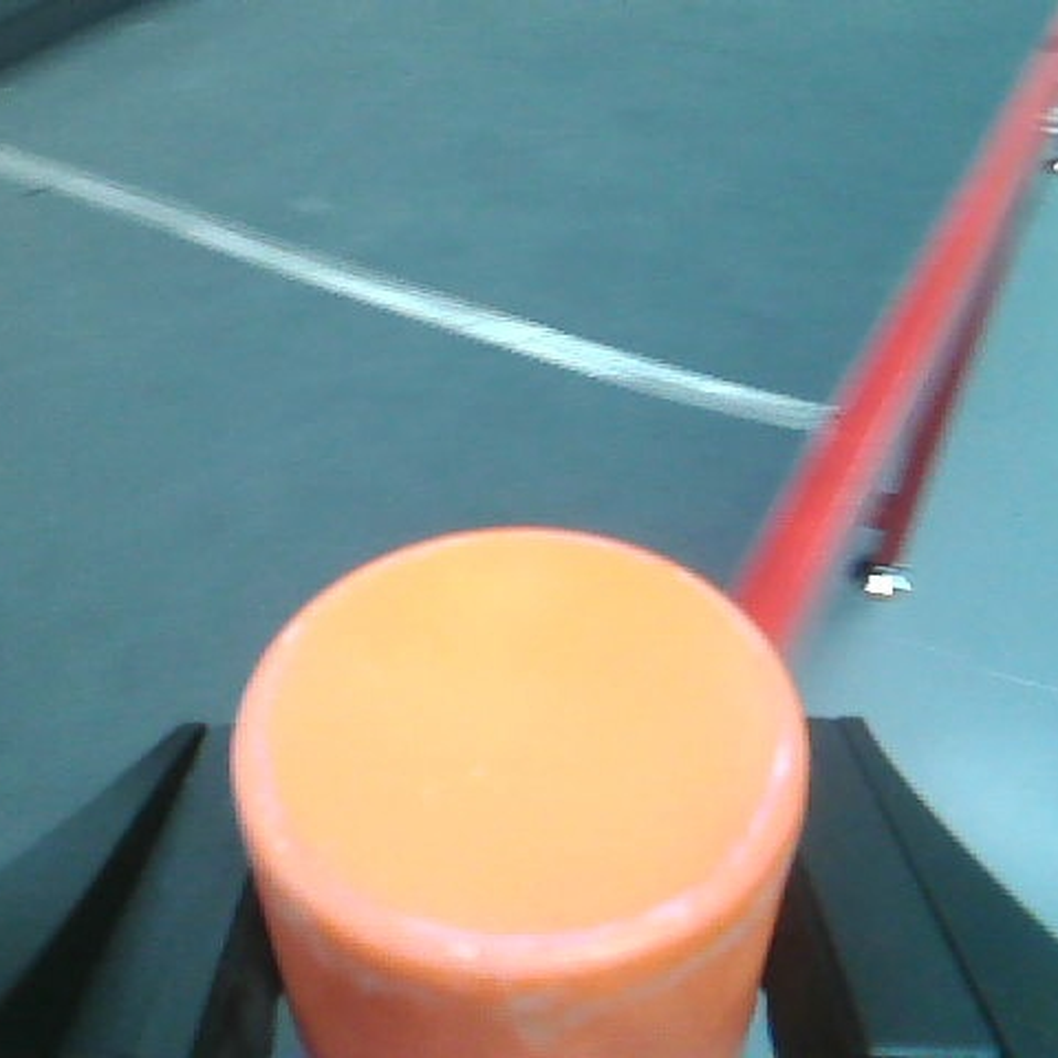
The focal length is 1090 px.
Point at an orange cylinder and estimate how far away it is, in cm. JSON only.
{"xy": [521, 750], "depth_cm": 8.8}
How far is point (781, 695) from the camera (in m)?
0.094
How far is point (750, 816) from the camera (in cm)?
8.4
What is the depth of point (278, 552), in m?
0.558
